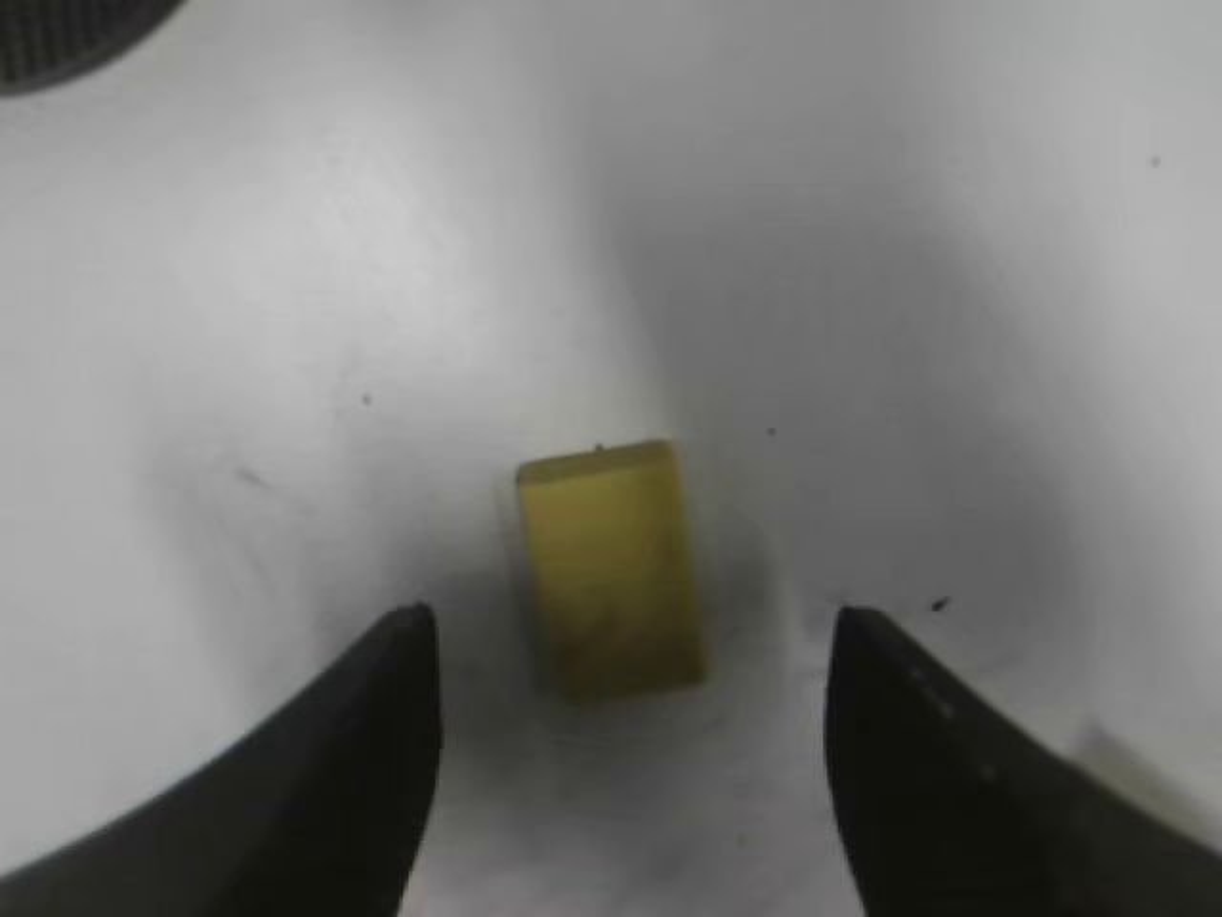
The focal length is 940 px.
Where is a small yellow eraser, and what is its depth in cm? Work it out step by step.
Position in the image: (608, 566)
Edge pixels: (595, 448), (628, 696)
Size in the image = sqrt((628 - 595)^2 + (696 - 448)^2) = 250 px
True size: about 3.7 cm
Depth = focal length * true size / size in the image = 940 * 3.7 / 250 = 13.9 cm
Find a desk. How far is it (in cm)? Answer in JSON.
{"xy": [955, 287], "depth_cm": 13.9}
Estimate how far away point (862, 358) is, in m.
0.14
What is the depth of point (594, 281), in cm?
13.6
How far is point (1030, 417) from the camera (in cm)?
14.4
